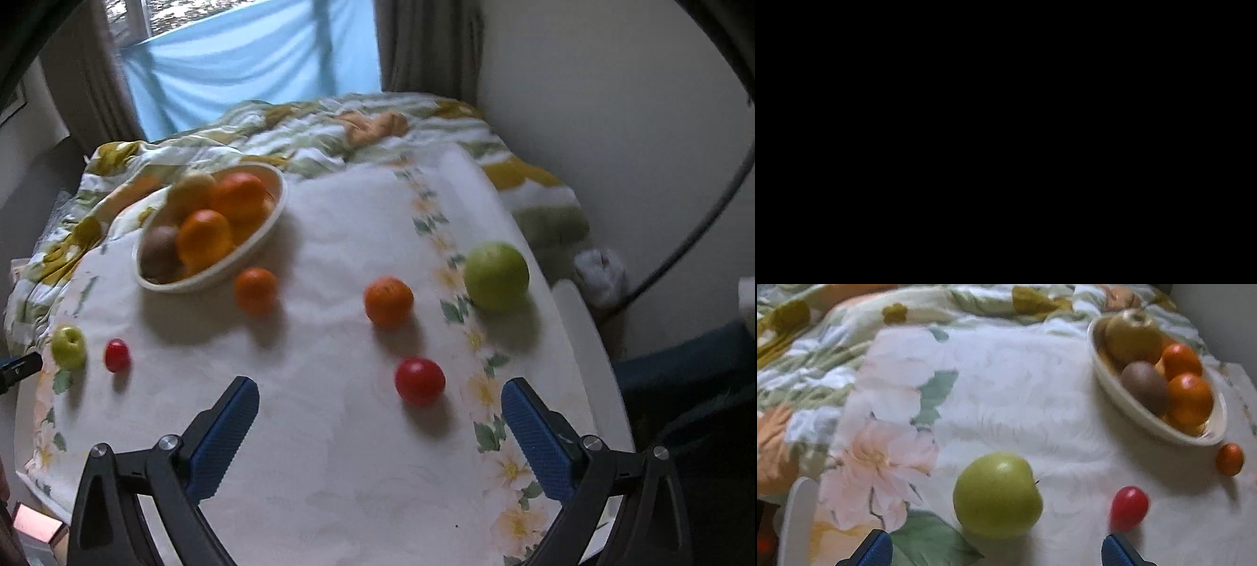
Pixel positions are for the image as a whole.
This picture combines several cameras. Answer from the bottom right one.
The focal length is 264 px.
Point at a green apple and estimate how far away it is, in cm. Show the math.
Pixel: (997, 494)
Opposite edges: (955, 512), (1036, 484)
Size in pixels = √((1036 - 955)² + (512 - 484)²) = 86 px
True size ≈ 5.0 cm
Distance from the camera = focal length · true size / size in pixels = 264 · 5.0 / 86 = 15.3 cm
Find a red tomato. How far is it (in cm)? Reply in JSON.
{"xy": [1129, 507], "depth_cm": 17.2}
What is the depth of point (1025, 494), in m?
0.14
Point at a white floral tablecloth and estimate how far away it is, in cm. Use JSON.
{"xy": [1000, 403], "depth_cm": 23.0}
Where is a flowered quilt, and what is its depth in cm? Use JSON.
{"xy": [829, 304], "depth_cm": 54.5}
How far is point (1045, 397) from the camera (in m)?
0.24
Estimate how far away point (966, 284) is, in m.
0.63
